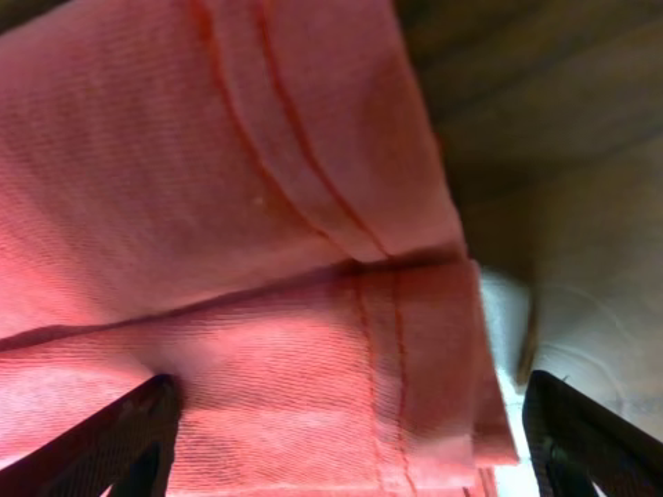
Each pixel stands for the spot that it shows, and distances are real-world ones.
- Point (428, 118) to point (321, 239), how far?
- 0.027 m
- What depth would a depth sensor at the camera report for point (413, 256)?
- 0.077 m
- Figure out whether point (180, 401) or point (428, 118) is nearer the camera.
- point (428, 118)
- closest to cam between point (253, 387) and point (232, 163)?
- point (232, 163)
